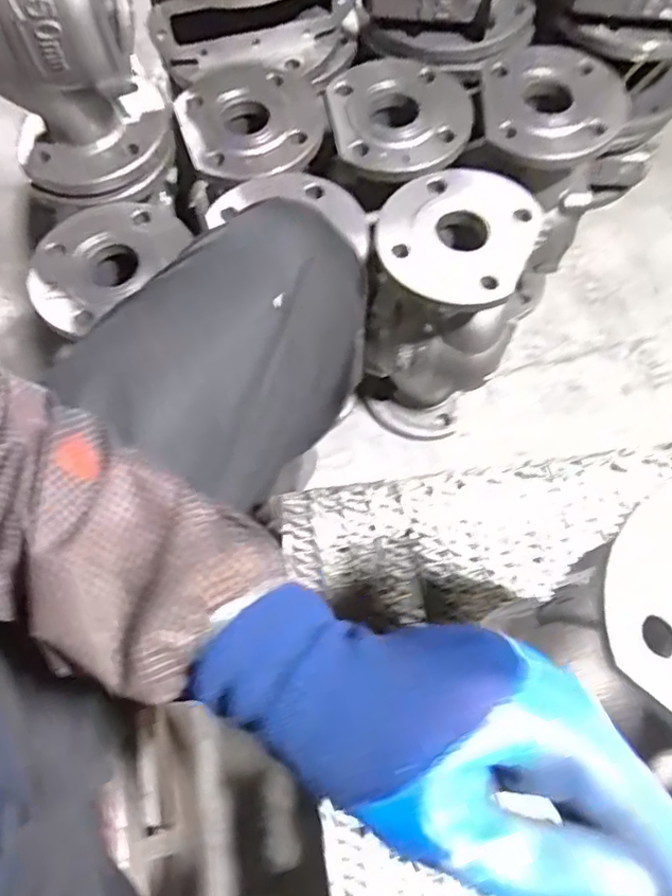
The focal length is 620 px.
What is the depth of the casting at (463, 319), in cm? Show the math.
Endpoints: (467, 168), (425, 439)
Real size ≈ 31.9 cm
Size in pixels = sqrt((467 - 425)^2 + (439 - 168)^2) = 274 px
Distance = focal length * real size / size in pixels = 620 * 31.9 / 274 = 72.2 cm
